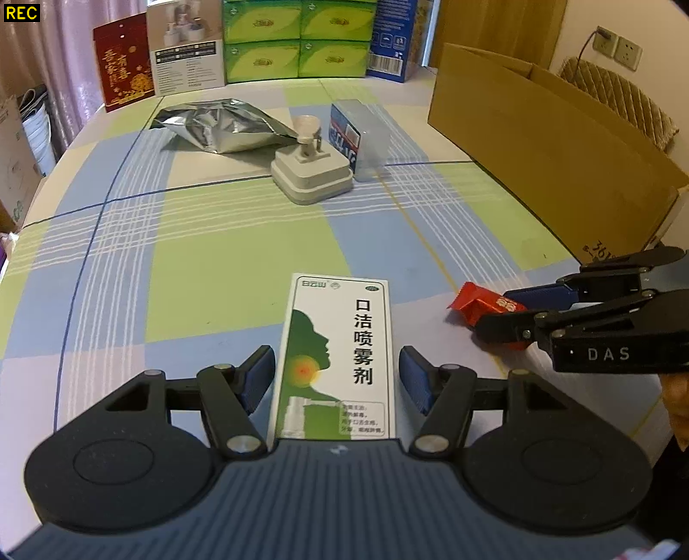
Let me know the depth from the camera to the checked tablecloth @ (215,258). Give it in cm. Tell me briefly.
Looks like 23.1 centimeters.
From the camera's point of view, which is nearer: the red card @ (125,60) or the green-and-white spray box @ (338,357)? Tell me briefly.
The green-and-white spray box sits closer.
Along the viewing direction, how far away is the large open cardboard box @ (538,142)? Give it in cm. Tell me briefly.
Estimated at 26.5 centimeters.
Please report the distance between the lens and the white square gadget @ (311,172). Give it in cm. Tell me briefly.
I'd estimate 26.9 centimeters.
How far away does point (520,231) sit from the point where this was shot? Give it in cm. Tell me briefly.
About 28.5 centimeters from the camera.
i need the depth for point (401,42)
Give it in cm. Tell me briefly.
Approximately 48.7 centimeters.
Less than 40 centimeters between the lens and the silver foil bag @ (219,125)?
Yes.
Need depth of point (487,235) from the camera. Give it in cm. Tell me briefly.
It's about 27.4 centimeters away.
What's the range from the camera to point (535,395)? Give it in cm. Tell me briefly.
I'd estimate 7.4 centimeters.
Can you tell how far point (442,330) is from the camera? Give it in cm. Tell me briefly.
Close to 20.4 centimeters.
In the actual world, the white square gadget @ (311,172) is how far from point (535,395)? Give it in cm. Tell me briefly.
Straight line: 24.3 centimeters.
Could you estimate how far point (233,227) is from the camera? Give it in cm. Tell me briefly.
Estimated at 25.4 centimeters.
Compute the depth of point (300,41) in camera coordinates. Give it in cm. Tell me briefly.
Somewhere near 45.8 centimeters.
